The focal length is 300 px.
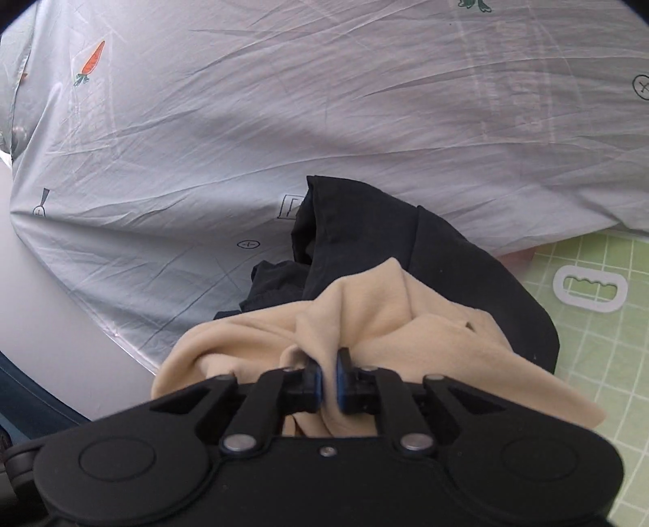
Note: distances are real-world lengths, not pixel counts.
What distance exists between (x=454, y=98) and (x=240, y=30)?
10.66 inches

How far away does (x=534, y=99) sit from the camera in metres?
0.224

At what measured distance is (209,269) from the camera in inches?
15.21

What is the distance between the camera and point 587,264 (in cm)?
25.0

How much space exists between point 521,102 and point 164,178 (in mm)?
418

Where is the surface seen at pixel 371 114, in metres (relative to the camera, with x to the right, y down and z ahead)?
(0.044, -0.188, 0.303)

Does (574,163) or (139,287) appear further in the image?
(139,287)

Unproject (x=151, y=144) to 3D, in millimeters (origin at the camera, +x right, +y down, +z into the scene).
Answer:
(-229, -172, 303)

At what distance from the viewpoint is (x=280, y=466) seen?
0.160ft

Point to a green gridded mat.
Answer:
(600,332)

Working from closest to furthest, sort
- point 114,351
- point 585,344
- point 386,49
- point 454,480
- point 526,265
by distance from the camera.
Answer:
1. point 454,480
2. point 585,344
3. point 386,49
4. point 526,265
5. point 114,351

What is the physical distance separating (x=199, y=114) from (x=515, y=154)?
1.214 ft

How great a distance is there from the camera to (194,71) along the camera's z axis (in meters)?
0.284

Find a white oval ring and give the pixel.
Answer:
(589,289)

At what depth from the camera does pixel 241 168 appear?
32.8 cm

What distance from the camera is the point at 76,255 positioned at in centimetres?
31.3

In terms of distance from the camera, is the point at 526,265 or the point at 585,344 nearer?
the point at 585,344

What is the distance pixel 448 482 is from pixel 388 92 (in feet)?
1.144

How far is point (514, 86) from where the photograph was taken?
0.225 meters
